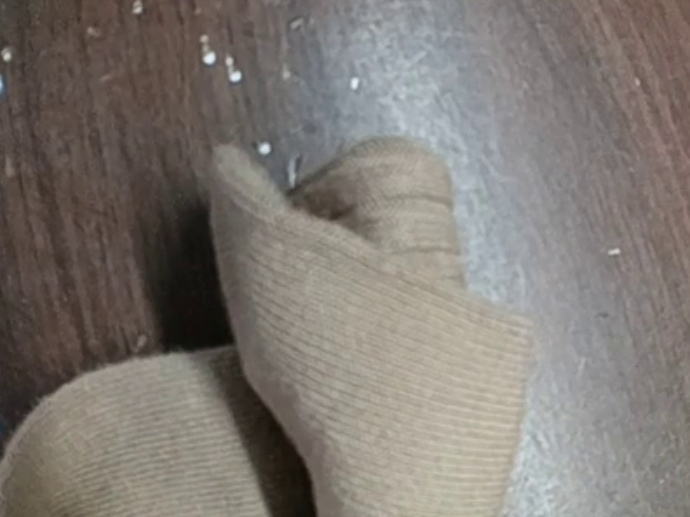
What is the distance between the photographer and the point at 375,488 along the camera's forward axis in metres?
0.061

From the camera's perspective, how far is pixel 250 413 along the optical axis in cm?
8.1

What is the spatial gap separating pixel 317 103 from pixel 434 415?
0.065m

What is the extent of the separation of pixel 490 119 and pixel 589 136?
0.078ft

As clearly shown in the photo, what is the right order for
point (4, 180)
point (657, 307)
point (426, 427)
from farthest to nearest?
point (657, 307) → point (4, 180) → point (426, 427)

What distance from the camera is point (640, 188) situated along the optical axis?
0.386 ft

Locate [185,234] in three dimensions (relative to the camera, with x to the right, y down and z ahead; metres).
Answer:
(-0.027, -0.004, 0.098)

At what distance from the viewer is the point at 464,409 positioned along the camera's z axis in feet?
0.207

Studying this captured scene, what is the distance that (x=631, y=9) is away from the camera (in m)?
0.124

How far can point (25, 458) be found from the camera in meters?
0.075

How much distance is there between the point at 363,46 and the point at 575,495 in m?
0.100

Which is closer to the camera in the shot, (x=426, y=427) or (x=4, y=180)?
(x=426, y=427)

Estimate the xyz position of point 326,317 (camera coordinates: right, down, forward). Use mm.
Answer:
(-2, 6, 64)

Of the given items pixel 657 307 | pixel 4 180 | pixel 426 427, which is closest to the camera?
pixel 426 427

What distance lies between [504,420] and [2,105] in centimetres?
9.9

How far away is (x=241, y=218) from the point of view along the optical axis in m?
0.069

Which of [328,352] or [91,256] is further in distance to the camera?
[91,256]

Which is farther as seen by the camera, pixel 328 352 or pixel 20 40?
pixel 20 40

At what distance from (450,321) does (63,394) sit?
58mm

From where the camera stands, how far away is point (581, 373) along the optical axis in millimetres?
110

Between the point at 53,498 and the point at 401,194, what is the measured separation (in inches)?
2.66

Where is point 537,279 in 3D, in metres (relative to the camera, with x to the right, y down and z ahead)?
(0.037, 0.004, 0.110)

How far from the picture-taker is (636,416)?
4.38 inches
